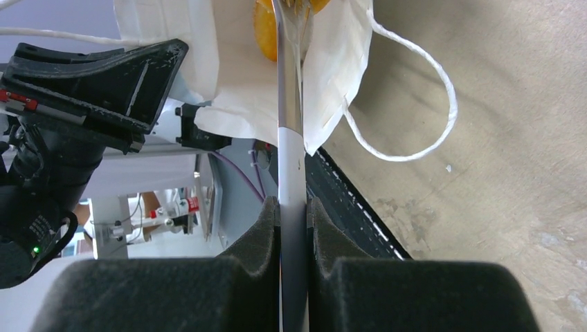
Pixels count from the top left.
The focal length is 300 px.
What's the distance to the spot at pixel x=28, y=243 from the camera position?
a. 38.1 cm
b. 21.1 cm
b
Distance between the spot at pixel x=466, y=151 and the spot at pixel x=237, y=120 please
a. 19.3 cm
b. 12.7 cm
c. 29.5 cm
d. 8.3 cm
a
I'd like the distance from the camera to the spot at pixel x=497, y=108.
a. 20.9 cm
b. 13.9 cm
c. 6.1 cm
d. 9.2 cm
a
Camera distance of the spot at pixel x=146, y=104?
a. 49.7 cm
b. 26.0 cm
b
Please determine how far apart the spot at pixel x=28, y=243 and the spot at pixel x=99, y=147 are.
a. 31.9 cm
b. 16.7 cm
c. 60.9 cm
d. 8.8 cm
d
